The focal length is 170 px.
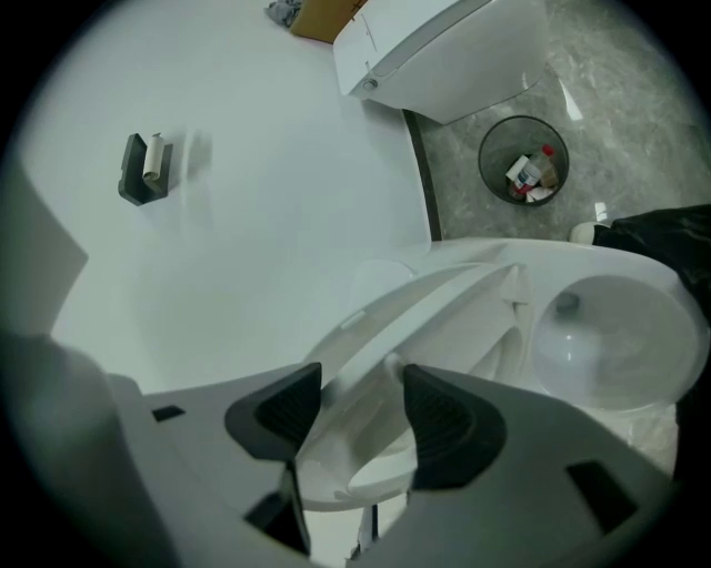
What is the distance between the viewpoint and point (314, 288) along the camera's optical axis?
48.8cm

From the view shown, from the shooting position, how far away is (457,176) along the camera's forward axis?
612 mm

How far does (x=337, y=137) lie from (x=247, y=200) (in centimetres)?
38.5

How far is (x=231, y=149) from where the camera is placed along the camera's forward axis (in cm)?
32.3

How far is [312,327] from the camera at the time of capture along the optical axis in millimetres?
490

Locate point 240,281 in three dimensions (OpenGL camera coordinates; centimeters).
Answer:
(-31.2, 0.4, -38.0)

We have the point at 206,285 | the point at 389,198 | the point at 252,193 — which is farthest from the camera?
the point at 389,198

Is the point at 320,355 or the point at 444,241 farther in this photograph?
the point at 444,241

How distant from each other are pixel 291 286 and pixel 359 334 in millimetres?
337

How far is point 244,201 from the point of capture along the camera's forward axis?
0.367m

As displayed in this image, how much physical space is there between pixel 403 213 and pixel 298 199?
0.418 meters

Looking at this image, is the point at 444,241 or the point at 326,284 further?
the point at 444,241

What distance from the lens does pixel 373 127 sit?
1.800 ft

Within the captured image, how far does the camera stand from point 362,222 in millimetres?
558

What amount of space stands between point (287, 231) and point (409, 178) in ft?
1.890

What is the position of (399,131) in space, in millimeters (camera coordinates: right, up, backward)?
(182, 714, -618)

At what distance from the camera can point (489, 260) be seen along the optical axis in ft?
0.885

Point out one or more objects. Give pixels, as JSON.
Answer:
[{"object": "small bin", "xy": [522, 161]}]
